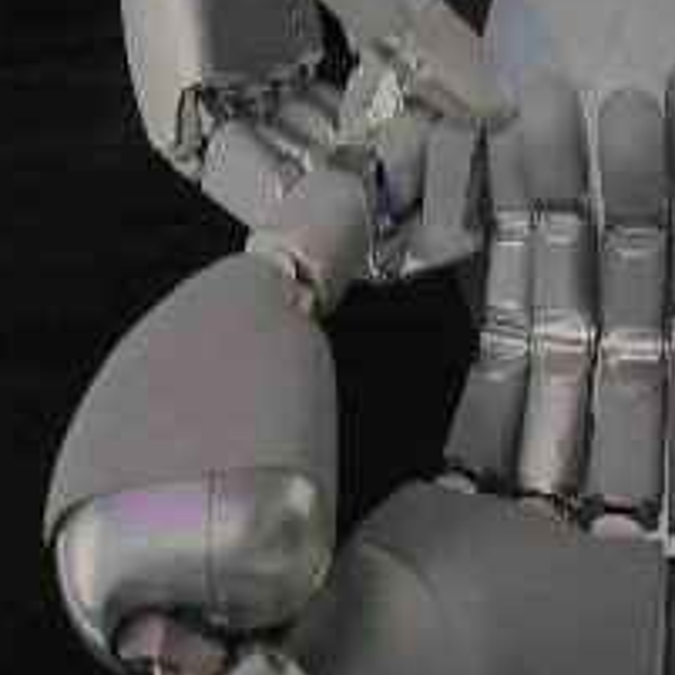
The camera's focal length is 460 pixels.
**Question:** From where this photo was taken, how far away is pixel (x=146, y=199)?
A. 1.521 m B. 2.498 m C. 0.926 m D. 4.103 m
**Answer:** C

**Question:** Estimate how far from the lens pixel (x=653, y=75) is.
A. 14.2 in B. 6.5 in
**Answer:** B

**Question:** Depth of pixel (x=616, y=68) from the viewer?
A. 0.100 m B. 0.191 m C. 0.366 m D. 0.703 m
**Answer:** B

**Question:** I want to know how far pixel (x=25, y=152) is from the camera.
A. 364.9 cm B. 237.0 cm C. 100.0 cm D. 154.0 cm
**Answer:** C

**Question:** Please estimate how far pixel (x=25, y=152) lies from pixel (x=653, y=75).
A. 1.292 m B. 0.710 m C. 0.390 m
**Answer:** A

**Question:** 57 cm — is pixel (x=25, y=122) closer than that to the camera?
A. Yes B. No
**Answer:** B

